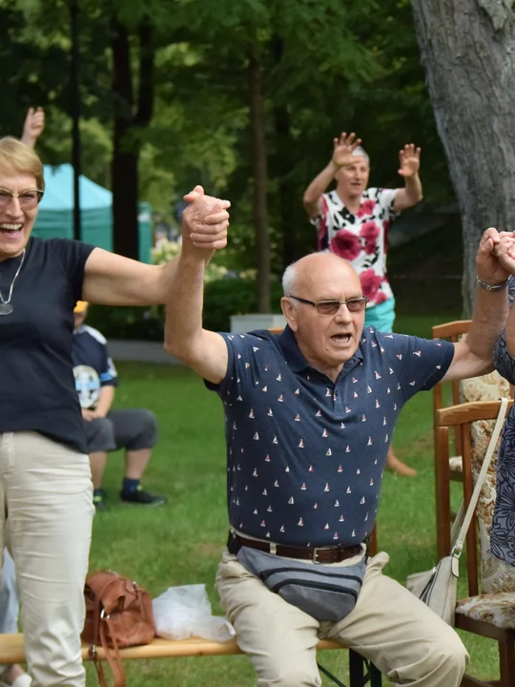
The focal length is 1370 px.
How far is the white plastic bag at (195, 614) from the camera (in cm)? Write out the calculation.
Opposite edges: (155, 628), (234, 629)
Actual span ≈ 25.3 cm
Span in the image = √((234 - 155)² + (629 - 628)²) = 79 px
Distance from the camera = focal length × actual span / span in the image = 1370 × 25.3 / 79 = 438.7 cm
